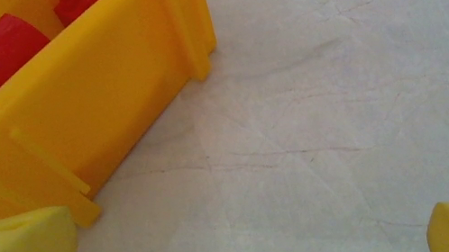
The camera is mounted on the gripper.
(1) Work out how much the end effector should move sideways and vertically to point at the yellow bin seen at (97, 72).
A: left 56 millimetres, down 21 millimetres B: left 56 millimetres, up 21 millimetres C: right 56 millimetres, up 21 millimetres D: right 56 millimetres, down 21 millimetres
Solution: B
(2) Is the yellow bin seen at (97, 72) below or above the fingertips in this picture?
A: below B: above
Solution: B
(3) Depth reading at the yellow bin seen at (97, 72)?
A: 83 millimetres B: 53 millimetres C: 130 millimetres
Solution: C
